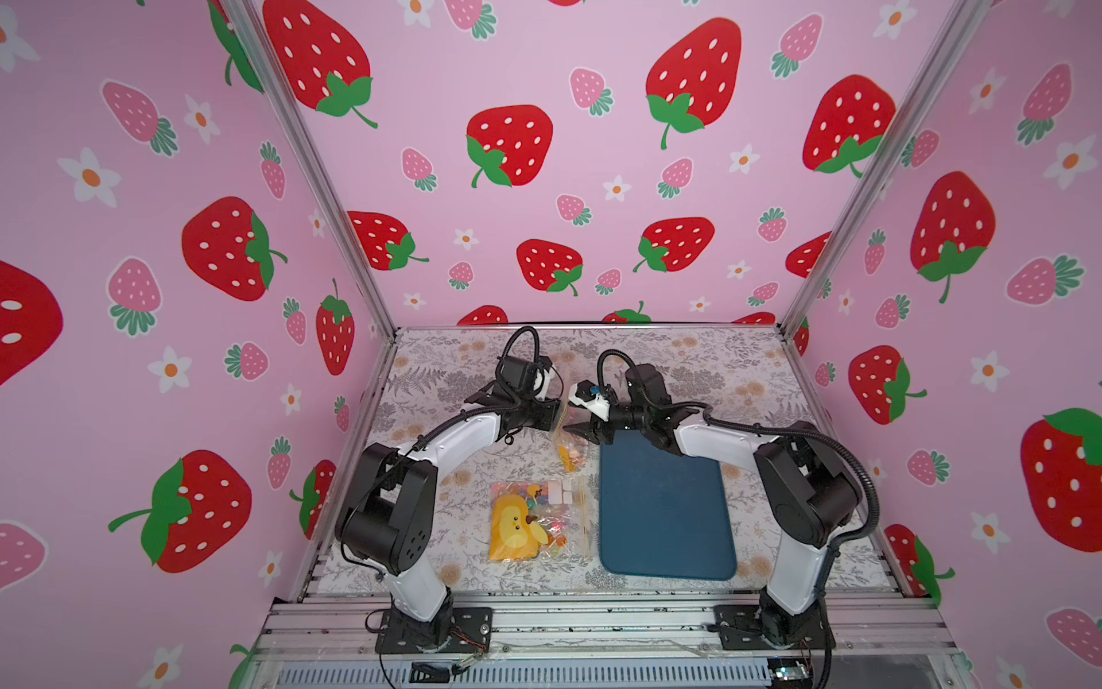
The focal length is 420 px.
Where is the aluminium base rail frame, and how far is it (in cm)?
(689, 631), 76.5 cm
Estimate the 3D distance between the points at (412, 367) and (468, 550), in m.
0.531
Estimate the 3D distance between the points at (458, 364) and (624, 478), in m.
0.552
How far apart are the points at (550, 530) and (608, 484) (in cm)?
16.3
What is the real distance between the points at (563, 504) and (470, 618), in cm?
27.1
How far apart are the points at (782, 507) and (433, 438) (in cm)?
45.0
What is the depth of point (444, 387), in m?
1.115
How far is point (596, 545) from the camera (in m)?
0.858
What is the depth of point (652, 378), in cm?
73.5
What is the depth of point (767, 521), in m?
0.885
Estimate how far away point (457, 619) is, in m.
0.754
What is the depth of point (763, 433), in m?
0.573
